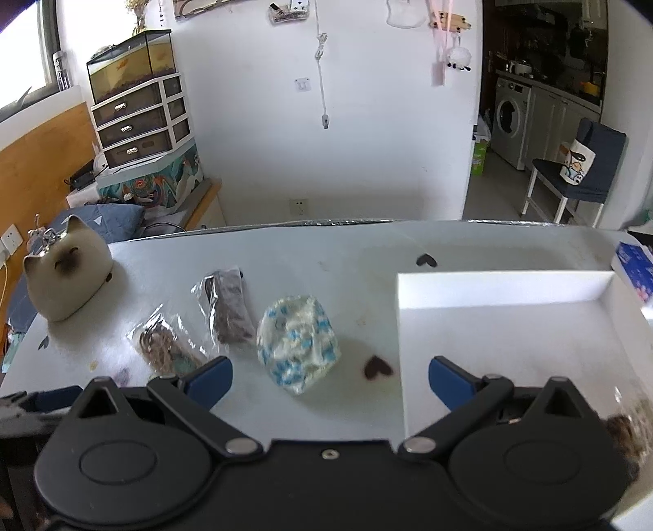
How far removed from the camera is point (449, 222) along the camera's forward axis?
1.485ft

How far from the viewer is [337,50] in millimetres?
860

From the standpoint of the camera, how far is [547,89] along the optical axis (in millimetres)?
1554

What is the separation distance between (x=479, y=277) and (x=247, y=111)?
1110mm

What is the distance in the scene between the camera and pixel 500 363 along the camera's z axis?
0.270 metres

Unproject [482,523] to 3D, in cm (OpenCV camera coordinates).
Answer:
(2.4, 3.9, 3.3)

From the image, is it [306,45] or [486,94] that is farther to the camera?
[486,94]

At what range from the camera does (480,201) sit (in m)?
1.923

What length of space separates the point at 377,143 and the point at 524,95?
1979mm

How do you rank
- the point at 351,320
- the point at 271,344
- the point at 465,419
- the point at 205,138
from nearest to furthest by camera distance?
the point at 465,419 < the point at 271,344 < the point at 351,320 < the point at 205,138

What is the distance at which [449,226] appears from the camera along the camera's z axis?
0.444 meters

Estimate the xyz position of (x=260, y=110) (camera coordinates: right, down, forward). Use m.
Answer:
(-0.288, -0.681, 1.029)

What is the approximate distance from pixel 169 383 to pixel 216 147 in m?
1.298

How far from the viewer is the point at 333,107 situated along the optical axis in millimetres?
1024

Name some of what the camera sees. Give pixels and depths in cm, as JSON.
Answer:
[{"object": "blue-flowered pouch", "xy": [296, 341], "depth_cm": 26.2}]

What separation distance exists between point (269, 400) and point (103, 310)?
313mm

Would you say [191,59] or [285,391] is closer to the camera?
[285,391]

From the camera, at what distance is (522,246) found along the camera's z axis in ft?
1.327
